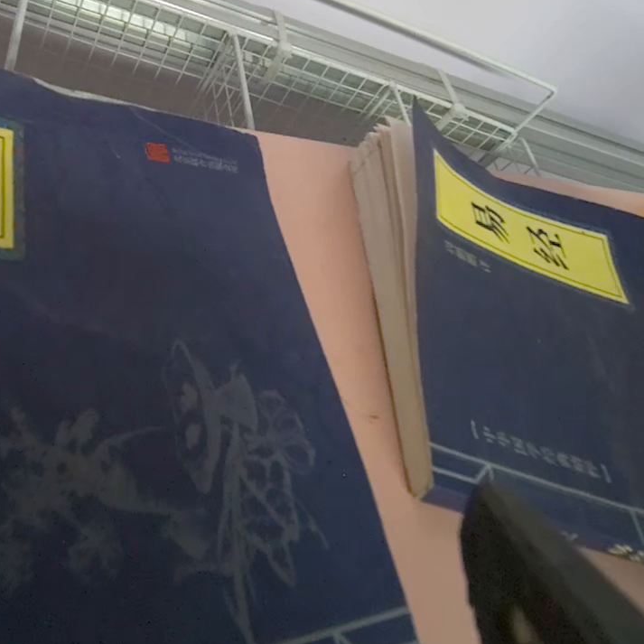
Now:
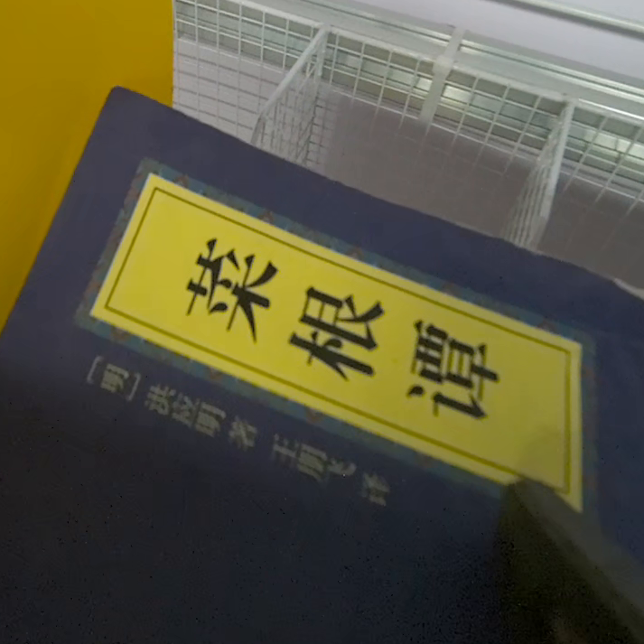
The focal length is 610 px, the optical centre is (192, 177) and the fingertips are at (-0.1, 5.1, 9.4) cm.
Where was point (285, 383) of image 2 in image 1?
out of view
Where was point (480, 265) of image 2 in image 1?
out of view
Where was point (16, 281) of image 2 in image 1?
out of view
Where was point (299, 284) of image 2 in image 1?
out of view
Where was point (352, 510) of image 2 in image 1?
out of view
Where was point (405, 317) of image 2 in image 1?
out of view
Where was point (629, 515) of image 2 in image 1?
[46, 241]
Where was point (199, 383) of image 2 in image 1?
out of view
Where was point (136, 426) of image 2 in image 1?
out of view
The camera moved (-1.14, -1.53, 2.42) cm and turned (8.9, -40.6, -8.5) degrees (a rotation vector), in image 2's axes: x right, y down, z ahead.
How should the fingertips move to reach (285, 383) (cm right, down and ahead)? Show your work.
Same point in image 1: out of view, so can't triangulate
Depth by eye ≈ 11.0 cm
Right of the camera ≈ 1.7 cm
Down from the camera ≈ 3.5 cm
From the fingertips = (right, down, depth) - fingertips = (1.7, 3.5, 11.0) - (-0.1, 5.1, 9.4) = (1.8, -1.6, 1.6) cm
Would closing now pinch that exact spot? no
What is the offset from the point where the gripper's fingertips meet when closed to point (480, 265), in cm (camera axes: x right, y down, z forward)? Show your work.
Same point in image 1: out of view, so can't triangulate
Depth by eye ≈ 12.2 cm
Right of the camera ≈ 5.8 cm
Down from the camera ≈ 1.6 cm
From the fingertips = (right, down, depth) - fingertips = (5.8, 1.6, 12.2) - (-0.1, 5.1, 9.4) = (5.9, -3.5, 2.8) cm
Would closing now pinch that exact spot? no
